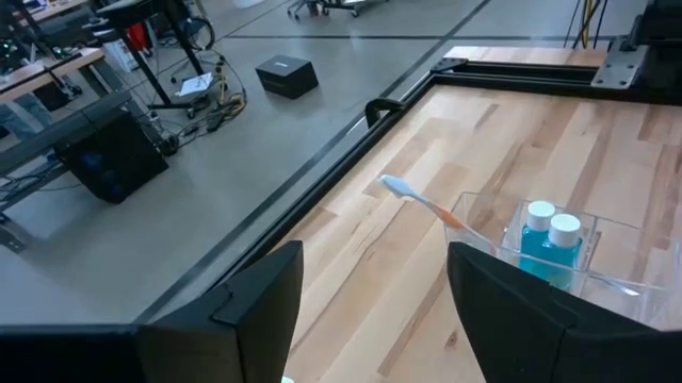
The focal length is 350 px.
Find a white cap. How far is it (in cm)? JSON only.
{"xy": [565, 230], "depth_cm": 29.7}
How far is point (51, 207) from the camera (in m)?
2.63
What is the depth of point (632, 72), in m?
0.54
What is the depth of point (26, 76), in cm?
212.2
